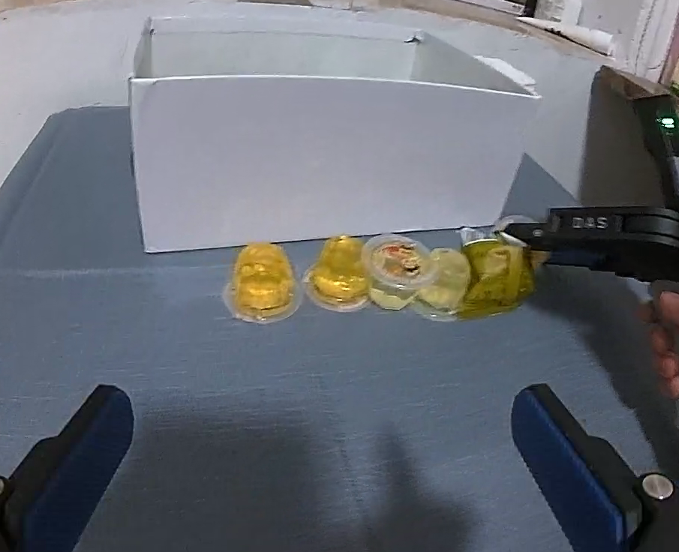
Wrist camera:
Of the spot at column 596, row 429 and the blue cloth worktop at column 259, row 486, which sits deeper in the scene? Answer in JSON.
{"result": "spot at column 596, row 429"}
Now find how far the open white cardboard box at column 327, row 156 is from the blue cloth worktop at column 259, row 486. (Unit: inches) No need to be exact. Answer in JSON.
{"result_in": 8}
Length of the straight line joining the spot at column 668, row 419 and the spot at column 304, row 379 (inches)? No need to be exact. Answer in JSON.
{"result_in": 10}
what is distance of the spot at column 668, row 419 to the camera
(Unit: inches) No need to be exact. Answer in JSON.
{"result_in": 10}
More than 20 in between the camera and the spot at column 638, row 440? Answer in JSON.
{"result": false}
